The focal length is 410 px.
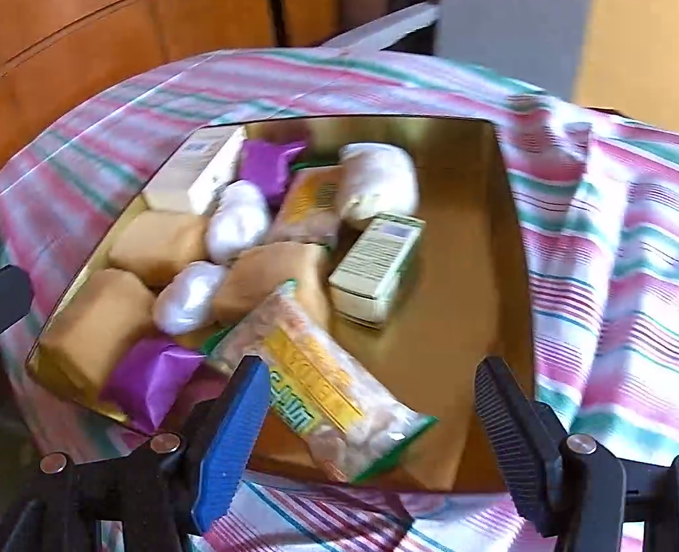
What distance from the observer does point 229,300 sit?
0.217 m

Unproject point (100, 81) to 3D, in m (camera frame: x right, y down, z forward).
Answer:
(-0.550, -0.423, 0.725)

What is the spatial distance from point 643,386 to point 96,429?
332mm

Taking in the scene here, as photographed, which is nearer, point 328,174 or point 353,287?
point 353,287

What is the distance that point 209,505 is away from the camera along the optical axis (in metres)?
0.069

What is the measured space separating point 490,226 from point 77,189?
46.2 cm

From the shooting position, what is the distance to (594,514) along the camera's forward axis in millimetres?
49

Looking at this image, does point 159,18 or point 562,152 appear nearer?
point 562,152

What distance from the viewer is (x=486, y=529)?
6.12 inches

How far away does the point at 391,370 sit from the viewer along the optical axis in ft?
0.727

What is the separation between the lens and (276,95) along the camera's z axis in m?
0.492

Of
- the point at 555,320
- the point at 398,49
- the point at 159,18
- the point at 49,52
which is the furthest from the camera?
the point at 398,49

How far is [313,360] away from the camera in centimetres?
17.3

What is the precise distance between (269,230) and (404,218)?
95 mm

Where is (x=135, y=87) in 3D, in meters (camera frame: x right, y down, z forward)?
(-0.396, -0.349, 0.644)

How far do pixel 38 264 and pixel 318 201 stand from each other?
29.9cm

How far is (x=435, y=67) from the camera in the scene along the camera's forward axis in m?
0.458

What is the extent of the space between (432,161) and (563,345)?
19.6 cm

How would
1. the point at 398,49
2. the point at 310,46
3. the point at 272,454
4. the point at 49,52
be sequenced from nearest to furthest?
the point at 272,454, the point at 49,52, the point at 398,49, the point at 310,46

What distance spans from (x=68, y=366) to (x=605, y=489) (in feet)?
0.814

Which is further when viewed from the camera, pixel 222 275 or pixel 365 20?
pixel 365 20

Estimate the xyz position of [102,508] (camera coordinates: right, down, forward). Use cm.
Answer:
(-4.9, 4.7, 6.2)

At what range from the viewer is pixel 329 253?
26.1 centimetres
